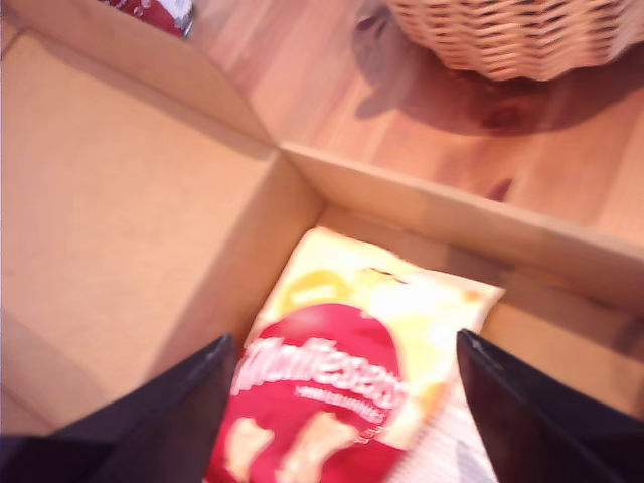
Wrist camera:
Operator: If I'm looking through this camera, how far away is the point at (424, 404), in millimeters?
Robot: 216
Operator: If I'm looking through this camera, how far away is the point at (161, 369), in millimeters?
Robot: 243
Operator: If I'm looking through this camera, how far away is the point at (27, 32), in millimeters?
Robot: 296
Operator: If I'm looking through this camera, how far away is the point at (490, 411), in millimeters?
Robot: 109
Operator: If I'm looking through this camera, how far away is the point at (416, 238), in millimeters?
Robot: 269
Operator: If I'm looking through this camera, how far away is the point at (476, 260), in millimeters?
Robot: 247
